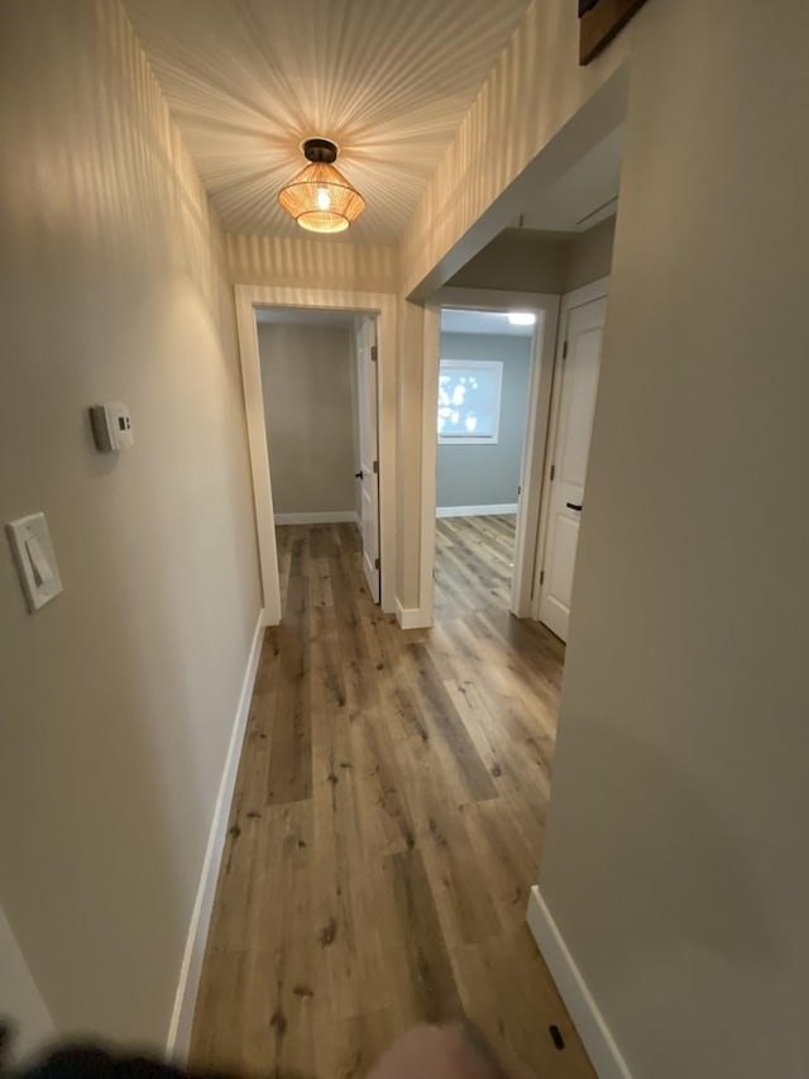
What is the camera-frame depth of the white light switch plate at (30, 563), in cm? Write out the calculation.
Edge pixels: (23, 517), (48, 604)
Real size across the line of sight ≈ 12.7 cm
Apparent size = √((48 - 23)² + (604 - 517)²) = 91 px
Focal length ≈ 420 px
Distance from the camera = focal length × real size / apparent size = 420 × 12.7 / 91 = 58.6 cm
